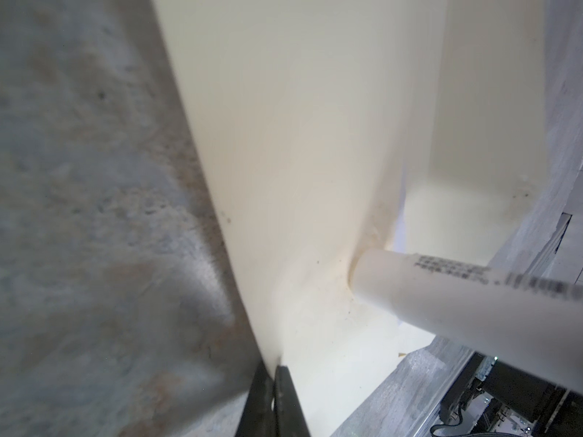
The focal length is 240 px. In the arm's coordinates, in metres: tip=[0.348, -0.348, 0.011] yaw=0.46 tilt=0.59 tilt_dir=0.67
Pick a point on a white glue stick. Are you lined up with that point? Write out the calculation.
White glue stick: pixel (458, 295)
Spot straight below the gripper: (261, 370)
Error right in the picture ~ 0.044 m
Error up in the picture ~ 0.039 m
Picture right, in the arm's axes = (cos(yaw), sin(yaw)) = (cos(0.46), sin(0.46)) = (0.896, 0.444)
Picture up, in the arm's axes = (-sin(yaw), cos(yaw)) = (-0.444, 0.896)
Move = error right * picture right + error up * picture up = 0.044 * (0.896, 0.444) + 0.039 * (-0.444, 0.896) = (0.022, 0.054) m
Target = tip + move = (0.348, -0.348) + (0.022, 0.054) = (0.370, -0.294) m
Length of the move = sqrt(0.022**2 + 0.054**2) = 0.058 m
Lined up (within 0.02 m)? 0.058 >= 0.02, so no
